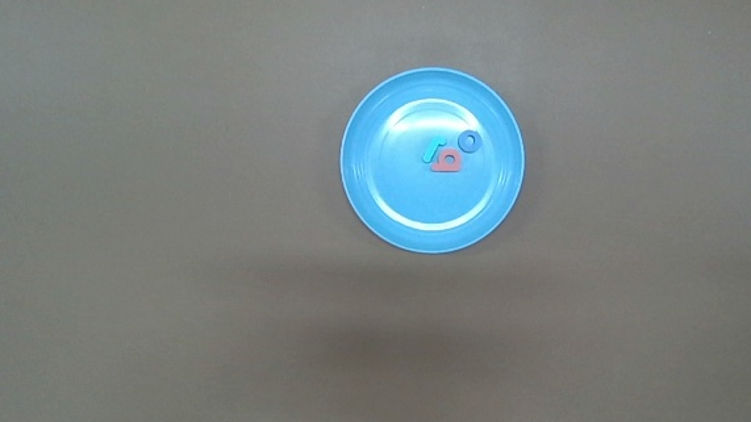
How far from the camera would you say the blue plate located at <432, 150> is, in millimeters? ~564 millimeters
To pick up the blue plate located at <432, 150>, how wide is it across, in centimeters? ~19.7 centimeters
